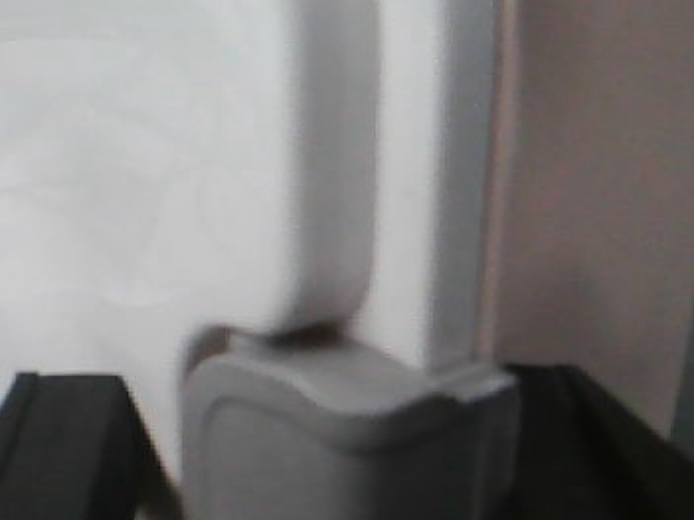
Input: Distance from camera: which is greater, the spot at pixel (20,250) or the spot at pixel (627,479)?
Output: the spot at pixel (20,250)
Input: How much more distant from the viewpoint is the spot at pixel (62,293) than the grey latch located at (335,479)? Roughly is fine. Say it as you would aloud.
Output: two centimetres
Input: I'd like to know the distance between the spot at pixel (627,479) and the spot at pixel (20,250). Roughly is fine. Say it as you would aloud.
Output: seven centimetres
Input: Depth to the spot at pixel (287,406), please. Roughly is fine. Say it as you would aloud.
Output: nine centimetres
